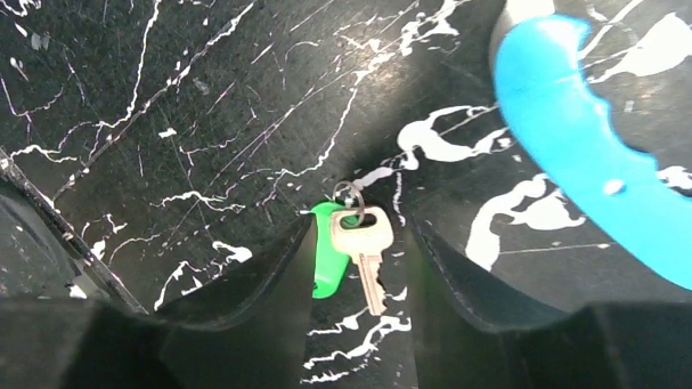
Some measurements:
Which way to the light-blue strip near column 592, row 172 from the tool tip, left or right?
right

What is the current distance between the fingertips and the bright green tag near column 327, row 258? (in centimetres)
approx. 4.4 cm

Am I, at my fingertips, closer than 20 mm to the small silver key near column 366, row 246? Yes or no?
no

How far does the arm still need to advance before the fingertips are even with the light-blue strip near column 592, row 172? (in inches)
approx. 0.4 in

